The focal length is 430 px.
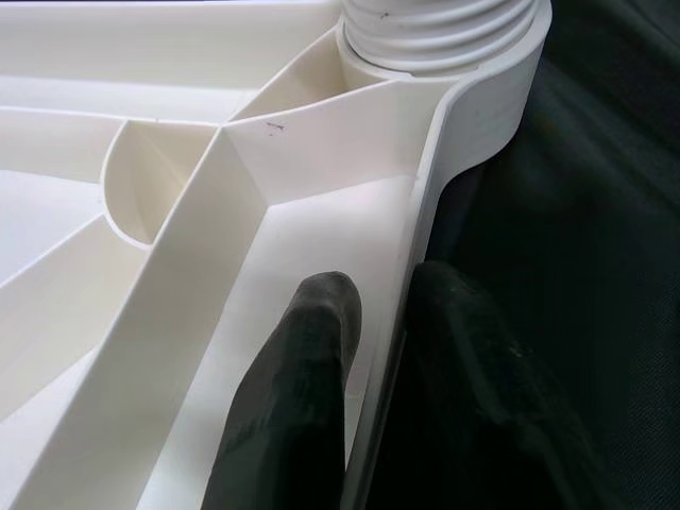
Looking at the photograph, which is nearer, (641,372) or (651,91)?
(641,372)

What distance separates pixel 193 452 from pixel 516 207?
0.110 metres

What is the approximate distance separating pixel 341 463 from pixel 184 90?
0.173 m

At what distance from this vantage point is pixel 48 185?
7.07 inches

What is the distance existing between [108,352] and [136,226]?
4.8 cm

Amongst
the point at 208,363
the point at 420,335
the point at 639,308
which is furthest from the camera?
the point at 208,363

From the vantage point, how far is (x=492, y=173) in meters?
0.129

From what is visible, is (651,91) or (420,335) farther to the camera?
(651,91)

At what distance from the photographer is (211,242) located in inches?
5.18

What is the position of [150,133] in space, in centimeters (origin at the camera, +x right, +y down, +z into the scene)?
(-6.1, -3.7, 13.9)

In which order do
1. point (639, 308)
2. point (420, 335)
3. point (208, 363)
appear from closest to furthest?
point (420, 335) < point (639, 308) < point (208, 363)

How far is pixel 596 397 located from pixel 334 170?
0.313 ft

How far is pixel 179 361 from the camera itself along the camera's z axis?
0.400ft

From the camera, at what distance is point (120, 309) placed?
0.103m

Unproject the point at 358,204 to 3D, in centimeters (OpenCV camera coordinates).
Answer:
(0.6, -1.5, 14.5)

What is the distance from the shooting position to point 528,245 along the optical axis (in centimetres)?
11.6

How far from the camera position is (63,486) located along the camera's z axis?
92 mm

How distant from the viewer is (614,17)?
0.473 ft

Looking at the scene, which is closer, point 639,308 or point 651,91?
point 639,308

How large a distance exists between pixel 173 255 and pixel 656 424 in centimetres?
11.7

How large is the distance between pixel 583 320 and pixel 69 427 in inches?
4.62

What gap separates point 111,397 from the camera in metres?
0.103

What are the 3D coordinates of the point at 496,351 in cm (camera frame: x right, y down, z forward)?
(2.2, 1.5, 6.3)
